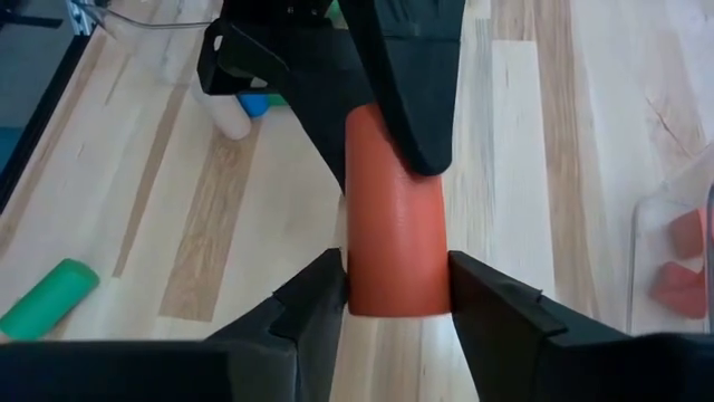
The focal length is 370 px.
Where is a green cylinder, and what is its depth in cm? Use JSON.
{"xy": [70, 280], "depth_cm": 28.3}
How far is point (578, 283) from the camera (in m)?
0.273
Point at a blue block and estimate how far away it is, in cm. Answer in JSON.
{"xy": [253, 104], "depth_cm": 33.8}
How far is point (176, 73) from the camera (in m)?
0.385
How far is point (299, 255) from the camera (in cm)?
30.0
